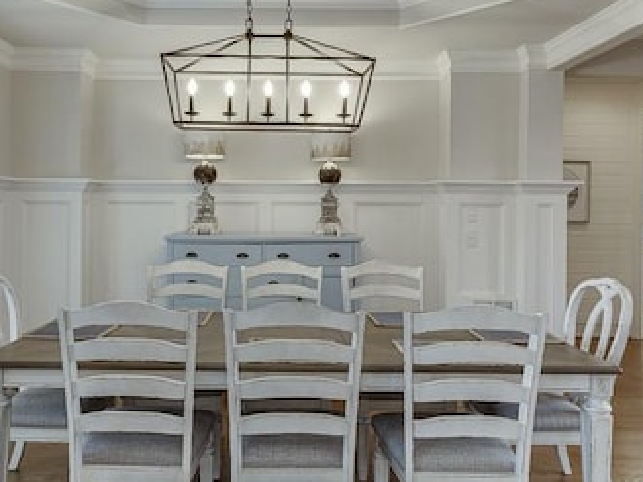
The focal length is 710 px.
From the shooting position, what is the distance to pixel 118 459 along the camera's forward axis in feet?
8.31

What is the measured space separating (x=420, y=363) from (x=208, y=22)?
120 inches

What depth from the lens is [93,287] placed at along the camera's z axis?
5.55m

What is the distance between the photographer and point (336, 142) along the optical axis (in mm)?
5625

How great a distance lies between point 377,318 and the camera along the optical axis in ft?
12.1

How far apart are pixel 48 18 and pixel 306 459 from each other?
10.8 feet

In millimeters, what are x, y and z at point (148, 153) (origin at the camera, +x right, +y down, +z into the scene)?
(-1424, -716, 5653)

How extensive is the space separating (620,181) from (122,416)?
652cm

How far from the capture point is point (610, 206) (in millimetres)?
7649

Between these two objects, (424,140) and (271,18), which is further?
(424,140)

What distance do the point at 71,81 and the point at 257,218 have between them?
181 cm

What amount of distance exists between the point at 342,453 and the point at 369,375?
298 mm

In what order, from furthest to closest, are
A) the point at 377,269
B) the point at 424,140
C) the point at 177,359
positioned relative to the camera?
1. the point at 424,140
2. the point at 377,269
3. the point at 177,359

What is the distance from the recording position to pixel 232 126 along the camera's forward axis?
3.06 m

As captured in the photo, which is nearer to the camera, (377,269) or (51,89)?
(377,269)

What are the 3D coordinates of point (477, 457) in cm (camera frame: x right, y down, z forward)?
(55, 77, 262)

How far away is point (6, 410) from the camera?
8.74 ft

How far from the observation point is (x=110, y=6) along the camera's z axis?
4329 mm

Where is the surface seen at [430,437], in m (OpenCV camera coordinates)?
(0.38, 0.70, 2.59)

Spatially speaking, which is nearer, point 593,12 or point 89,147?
point 593,12

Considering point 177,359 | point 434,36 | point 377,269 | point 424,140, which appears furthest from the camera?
point 424,140

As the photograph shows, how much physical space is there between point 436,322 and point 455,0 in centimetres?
267

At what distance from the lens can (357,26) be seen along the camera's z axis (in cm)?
464
